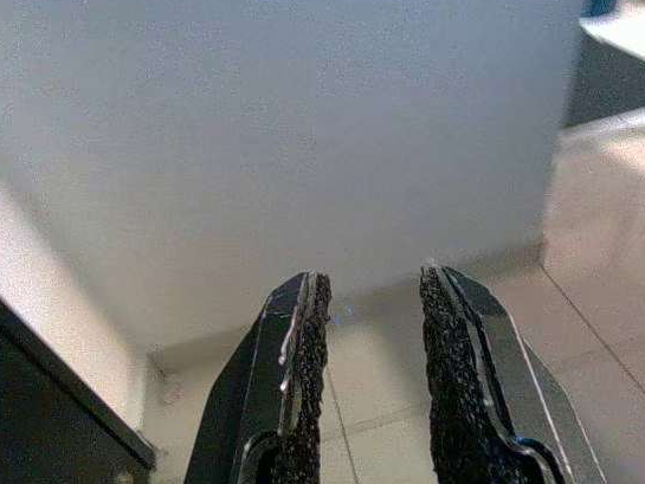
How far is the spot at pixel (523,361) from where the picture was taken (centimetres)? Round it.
8 centimetres

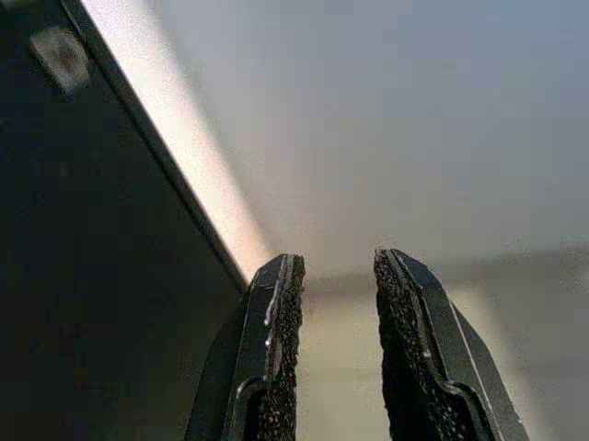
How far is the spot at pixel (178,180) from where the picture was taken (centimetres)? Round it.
64 centimetres

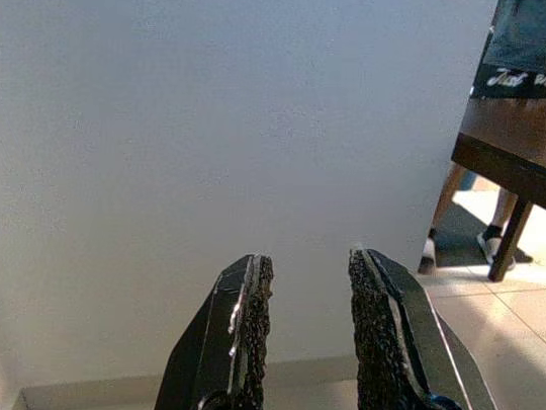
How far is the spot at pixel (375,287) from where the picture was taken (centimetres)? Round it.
9 centimetres

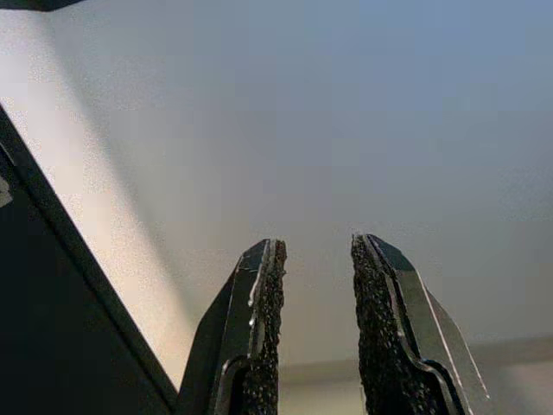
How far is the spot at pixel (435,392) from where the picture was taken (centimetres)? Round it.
6 centimetres

